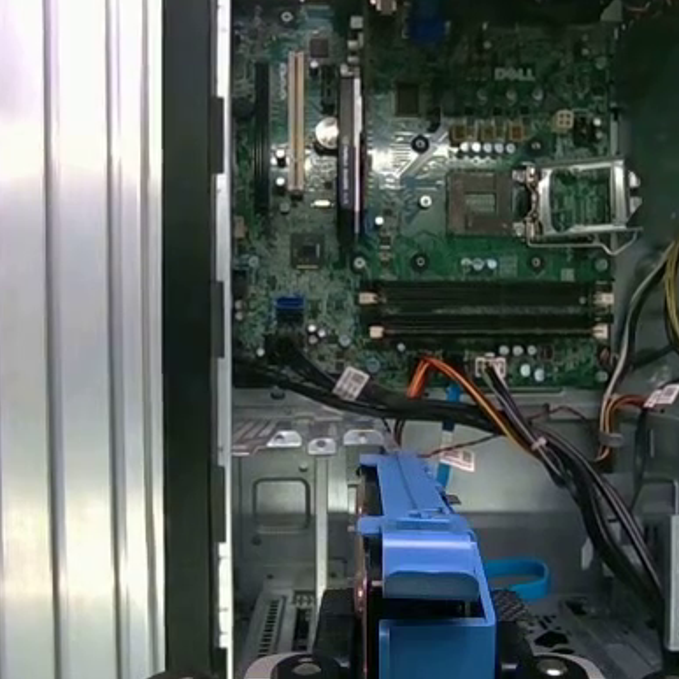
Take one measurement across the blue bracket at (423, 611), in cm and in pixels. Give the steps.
Actual size ≈ 2.0 cm
Edges: (382, 615), (490, 605)
Apparent size = √((490 - 382)² + (615 - 605)²) = 108 px
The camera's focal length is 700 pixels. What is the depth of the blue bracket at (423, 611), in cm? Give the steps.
Distance = focal length · actual size / apparent size = 700 · 2.0 / 108 = 13.0 cm
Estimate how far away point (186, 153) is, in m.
0.28
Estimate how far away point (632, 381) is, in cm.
45.9
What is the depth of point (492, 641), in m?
0.12
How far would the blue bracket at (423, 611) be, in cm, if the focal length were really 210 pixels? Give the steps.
Distance = focal length · actual size / apparent size = 210 · 2.0 / 108 = 3.9 cm
